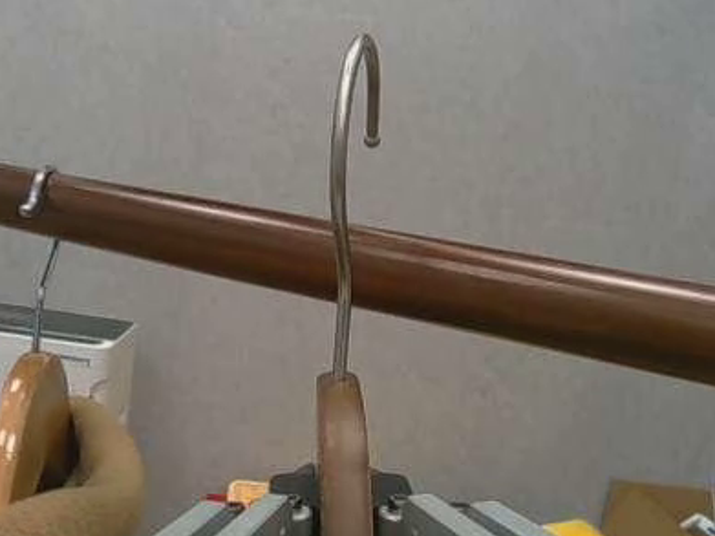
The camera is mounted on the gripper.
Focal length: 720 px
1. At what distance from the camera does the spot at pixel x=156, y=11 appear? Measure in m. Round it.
Estimated at 1.7 meters.
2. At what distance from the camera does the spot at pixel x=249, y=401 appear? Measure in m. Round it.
Estimated at 1.8 meters.
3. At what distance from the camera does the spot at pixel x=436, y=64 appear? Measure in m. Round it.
Estimated at 1.8 meters.
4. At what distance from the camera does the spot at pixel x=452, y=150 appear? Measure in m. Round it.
Estimated at 1.8 meters.
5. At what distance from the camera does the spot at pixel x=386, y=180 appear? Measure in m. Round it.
Estimated at 1.8 meters.
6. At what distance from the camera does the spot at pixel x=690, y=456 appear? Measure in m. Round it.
Estimated at 2.0 meters.
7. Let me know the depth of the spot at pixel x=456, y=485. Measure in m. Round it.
I'd say 1.9 meters.
